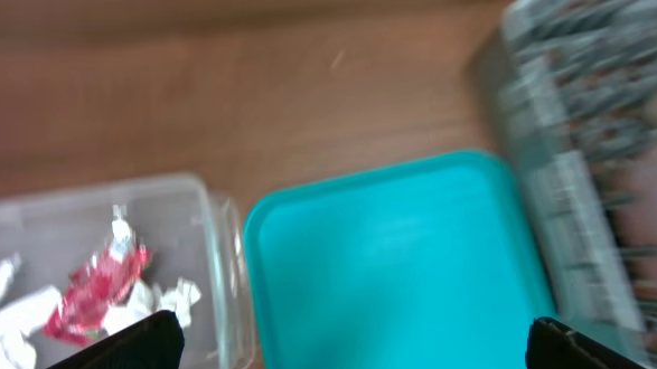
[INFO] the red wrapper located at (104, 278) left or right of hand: left
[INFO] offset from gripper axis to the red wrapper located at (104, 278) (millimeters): 248 left, 153 down
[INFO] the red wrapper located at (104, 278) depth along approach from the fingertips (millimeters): 215
